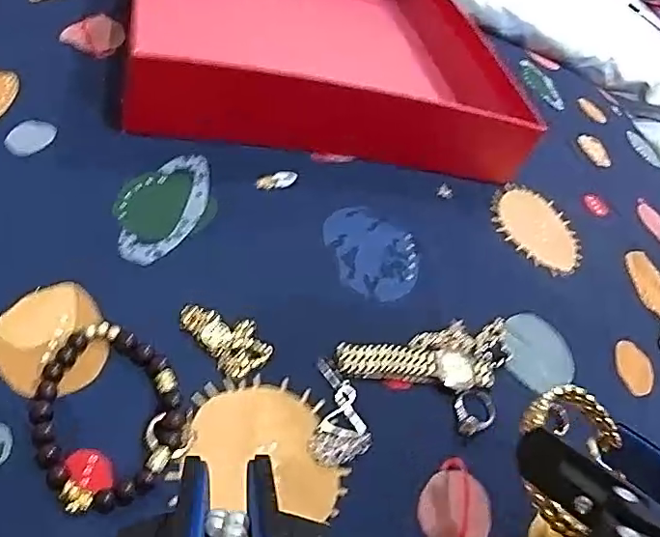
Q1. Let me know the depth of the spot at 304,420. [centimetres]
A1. Depth: 22.4 centimeters.

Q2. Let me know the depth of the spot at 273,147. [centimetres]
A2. About 31.1 centimeters from the camera.

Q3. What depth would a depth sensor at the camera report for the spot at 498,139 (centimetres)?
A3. Somewhere near 33.7 centimeters.

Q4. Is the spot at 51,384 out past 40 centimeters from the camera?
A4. no

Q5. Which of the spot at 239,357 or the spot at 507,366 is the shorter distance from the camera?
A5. The spot at 239,357 is closer to the camera.

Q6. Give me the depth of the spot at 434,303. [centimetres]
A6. The depth is 28.7 centimeters.

